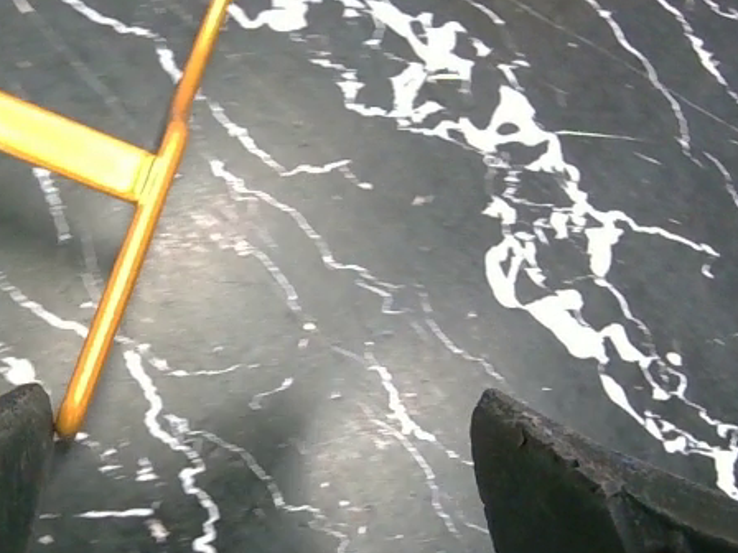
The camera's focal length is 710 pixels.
### what depth is the spot at (x=132, y=501) at
Tell me briefly.
It's 176 mm away.

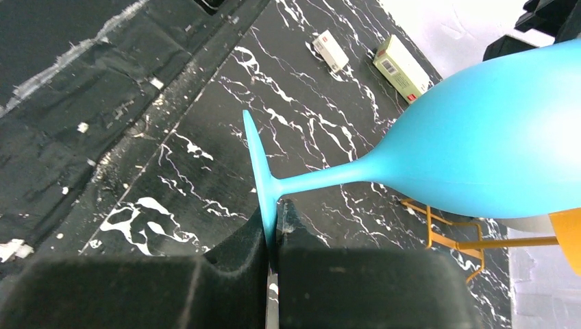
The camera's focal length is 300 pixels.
### what depth is the spot at (x=431, y=66) at
Tell me briefly.
It's 665 mm away.

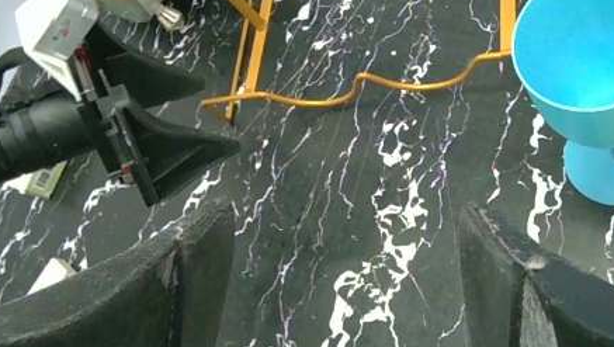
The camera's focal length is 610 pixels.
### what depth is the spot at (x=231, y=31) at
Tell me briefly.
It's 660 mm away.

